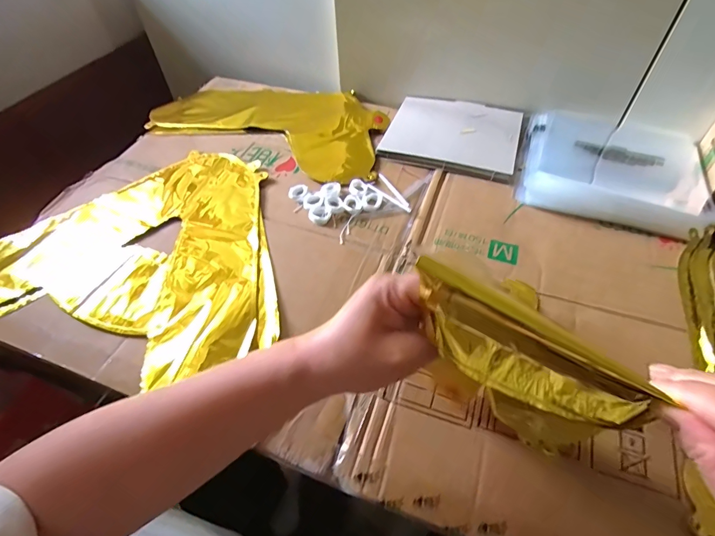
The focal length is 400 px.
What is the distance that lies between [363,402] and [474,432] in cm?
10.0

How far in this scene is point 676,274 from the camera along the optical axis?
443 mm

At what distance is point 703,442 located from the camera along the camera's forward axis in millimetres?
174

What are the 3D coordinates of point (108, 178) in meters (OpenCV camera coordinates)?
(-0.358, -0.128, 0.572)

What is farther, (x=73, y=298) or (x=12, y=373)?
(x=12, y=373)

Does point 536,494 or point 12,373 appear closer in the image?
point 536,494

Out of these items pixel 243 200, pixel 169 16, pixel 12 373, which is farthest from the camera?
pixel 169 16

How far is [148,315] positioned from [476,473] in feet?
1.16

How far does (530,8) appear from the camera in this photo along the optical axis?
62.4cm

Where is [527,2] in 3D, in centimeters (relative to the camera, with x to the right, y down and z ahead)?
(26.5, -41.3, 62.0)

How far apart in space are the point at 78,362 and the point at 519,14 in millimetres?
765

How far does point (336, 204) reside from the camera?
0.52m

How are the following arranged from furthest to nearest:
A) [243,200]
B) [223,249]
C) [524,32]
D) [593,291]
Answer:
[524,32] → [243,200] → [223,249] → [593,291]

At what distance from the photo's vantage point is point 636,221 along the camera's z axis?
49.7cm

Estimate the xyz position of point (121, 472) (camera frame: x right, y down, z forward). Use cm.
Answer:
(-14.1, 12.3, 23.9)

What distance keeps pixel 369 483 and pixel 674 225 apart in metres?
0.46

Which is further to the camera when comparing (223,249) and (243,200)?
(243,200)

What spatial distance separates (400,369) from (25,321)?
43.0 cm

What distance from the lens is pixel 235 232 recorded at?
0.50 meters

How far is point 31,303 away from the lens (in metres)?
0.45

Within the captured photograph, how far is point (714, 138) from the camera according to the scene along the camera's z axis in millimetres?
551

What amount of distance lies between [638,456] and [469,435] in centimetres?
13.8

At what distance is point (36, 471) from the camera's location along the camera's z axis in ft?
0.76
